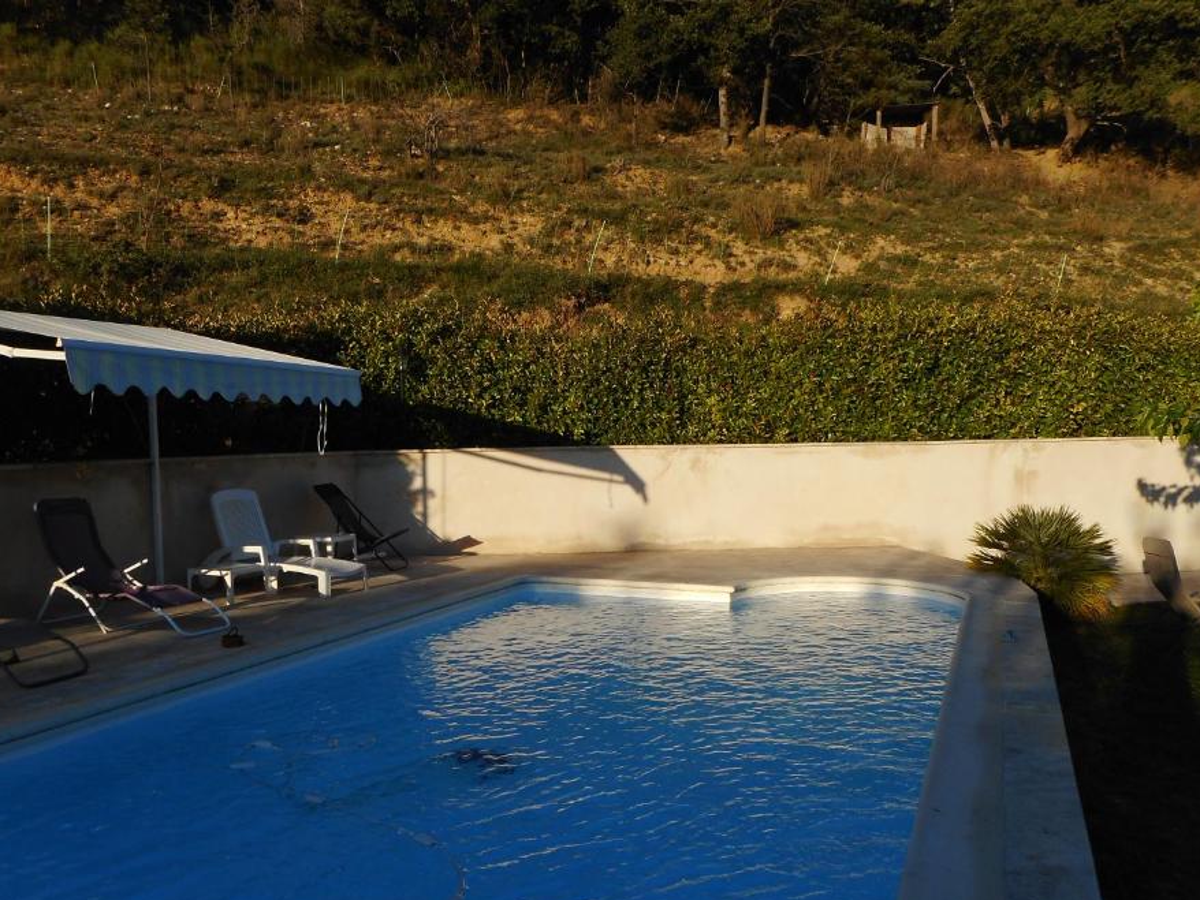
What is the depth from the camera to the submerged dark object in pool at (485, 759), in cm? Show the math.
Opposite edges: (450, 755), (514, 764)
Real span across the line of sight ≈ 37.7 cm
Span in the image = √((514 - 450)² + (764 - 755)²) = 65 px
Focal length ≈ 1040 px
Distance from the camera = focal length · real span / span in the image = 1040 · 37.7 / 65 = 603.2 cm
